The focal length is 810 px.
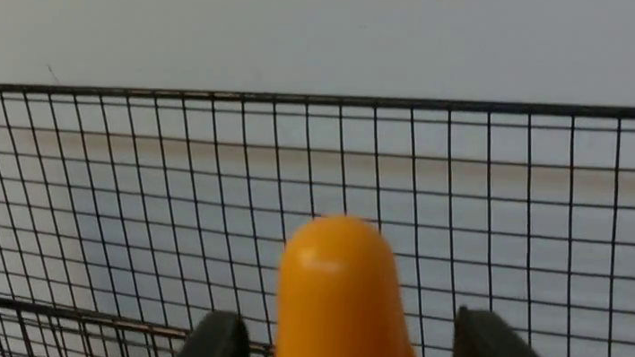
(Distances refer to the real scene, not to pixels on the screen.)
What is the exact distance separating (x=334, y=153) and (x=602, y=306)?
5.16 inches

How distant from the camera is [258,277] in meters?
0.410

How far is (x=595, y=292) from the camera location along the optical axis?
34.3cm

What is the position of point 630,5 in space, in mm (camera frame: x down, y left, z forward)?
(-61, -110, 284)

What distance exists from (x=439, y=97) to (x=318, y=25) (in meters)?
0.058

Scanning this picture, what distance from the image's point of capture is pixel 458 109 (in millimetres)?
313

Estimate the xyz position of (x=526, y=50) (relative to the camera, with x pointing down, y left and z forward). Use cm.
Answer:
(-4.9, -7.9, 30.7)

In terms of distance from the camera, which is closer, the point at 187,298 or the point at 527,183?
the point at 527,183

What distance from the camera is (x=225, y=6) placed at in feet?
1.157

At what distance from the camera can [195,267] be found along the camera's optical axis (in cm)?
42.2

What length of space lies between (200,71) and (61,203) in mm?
122

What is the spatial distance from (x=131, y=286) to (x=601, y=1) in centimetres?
28.7

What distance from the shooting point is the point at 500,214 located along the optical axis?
0.341m

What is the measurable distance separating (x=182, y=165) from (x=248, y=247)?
5.2cm

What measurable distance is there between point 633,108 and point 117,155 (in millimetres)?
242

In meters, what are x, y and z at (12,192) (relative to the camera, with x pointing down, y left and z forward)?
(0.008, 0.170, 0.456)

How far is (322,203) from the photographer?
1.226ft

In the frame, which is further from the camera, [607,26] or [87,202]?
[87,202]

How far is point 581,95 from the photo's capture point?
1.008ft

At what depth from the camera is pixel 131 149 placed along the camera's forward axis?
40.2 cm

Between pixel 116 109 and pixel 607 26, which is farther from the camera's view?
pixel 116 109
